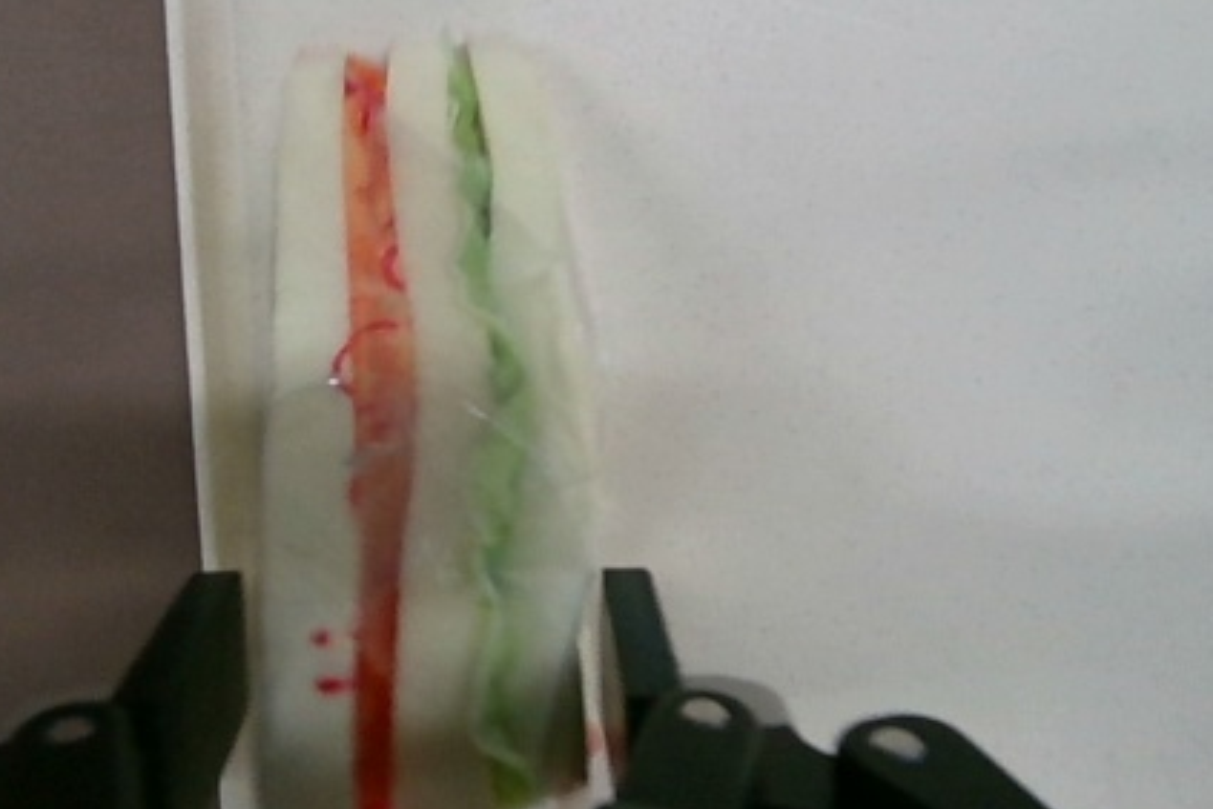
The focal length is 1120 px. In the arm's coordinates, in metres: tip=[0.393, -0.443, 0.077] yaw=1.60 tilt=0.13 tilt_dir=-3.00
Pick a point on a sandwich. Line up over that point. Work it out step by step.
Sandwich: pixel (422, 489)
Where the gripper would land: (484, 597)
Gap right in the picture ≈ -0.010 m
Gap up in the picture ≈ 0.015 m
Picture right, in the arm's axes = (cos(yaw), sin(yaw)) = (cos(1.60), sin(1.60)) = (-0.029, 1.000)
Picture up, in the arm's axes = (-sin(yaw), cos(yaw)) = (-1.000, -0.029)
Move = gap right × picture right + gap up × picture up = -0.010 × (-0.029, 1.000) + 0.015 × (-1.000, -0.029) = (-0.015, -0.010) m
New position = tip + move = (0.393, -0.443) + (-0.015, -0.010) = (0.378, -0.453) m
Distance to move = √((-0.015)² + (-0.010)²) = 0.018 m
Lined up already (within 0.02 m)? 0.018 < 0.02, so yes
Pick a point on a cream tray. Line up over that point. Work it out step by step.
Cream tray: pixel (1019, 113)
Where the gripper would land: (484, 597)
Gap right in the picture ≈ 0.106 m
Gap up in the picture ≈ 0.076 m
Picture right, in the arm's axes = (cos(yaw), sin(yaw)) = (cos(1.60), sin(1.60)) = (-0.029, 1.000)
Picture up, in the arm's axes = (-sin(yaw), cos(yaw)) = (-1.000, -0.029)
Move = gap right × picture right + gap up × picture up = 0.106 × (-0.029, 1.000) + 0.076 × (-1.000, -0.029) = (-0.079, 0.104) m
New position = tip + move = (0.393, -0.443) + (-0.079, 0.104) = (0.314, -0.339) m
Distance to move = √((-0.079)² + 0.104²) = 0.131 m
Lined up already (within 0.02 m)? 0.131 ≥ 0.02, so no
